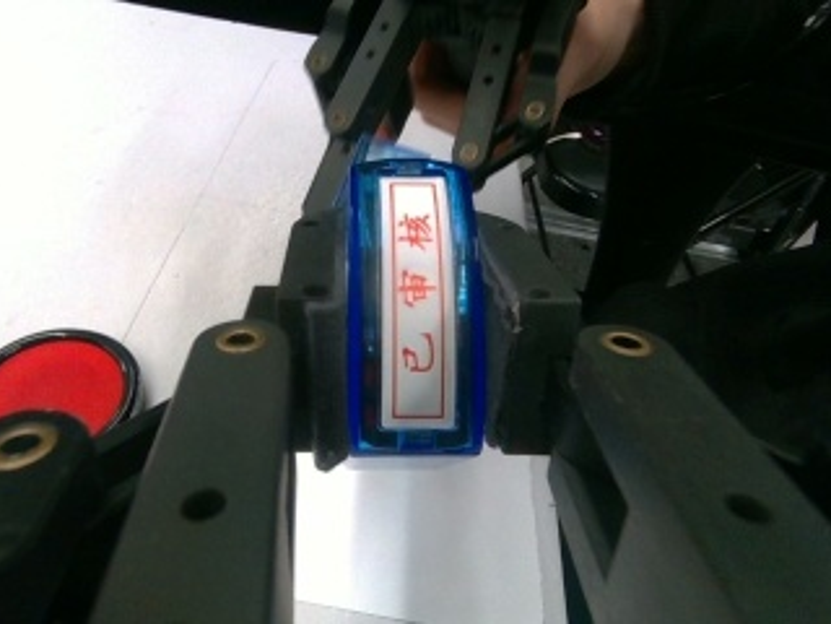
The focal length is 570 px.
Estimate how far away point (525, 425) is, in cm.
9.3
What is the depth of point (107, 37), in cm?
44.7
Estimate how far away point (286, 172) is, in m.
0.360
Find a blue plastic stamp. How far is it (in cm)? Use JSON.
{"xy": [414, 276], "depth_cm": 9.9}
